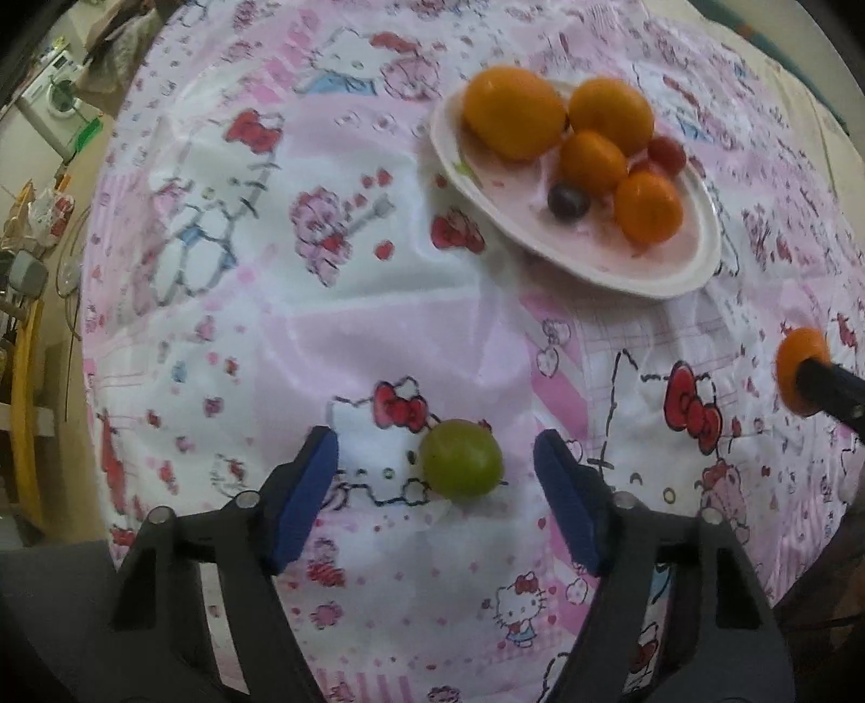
Q: What's the minimum gripper opening that fits around the green fruit? I need it in millimetres. Digits only.
A: 30
Q: Depth estimate for the white plate, please. I need it in millimetres. Digits only.
A: 139
Q: Between the dark grape and the green fruit, which is further from where the shot was taken?
A: dark grape
